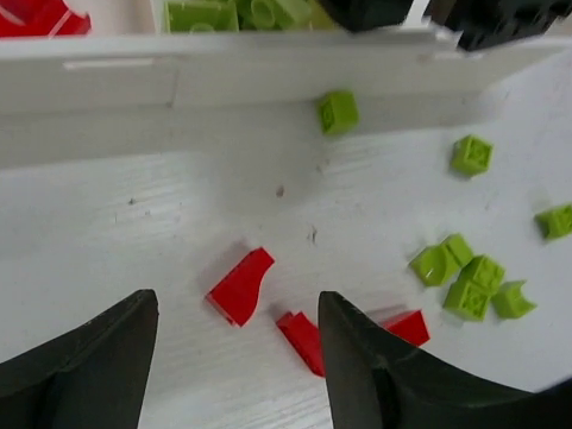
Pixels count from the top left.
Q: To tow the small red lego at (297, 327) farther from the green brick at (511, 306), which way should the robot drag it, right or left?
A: left
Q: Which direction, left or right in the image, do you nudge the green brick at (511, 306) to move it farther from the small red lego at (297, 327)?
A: right
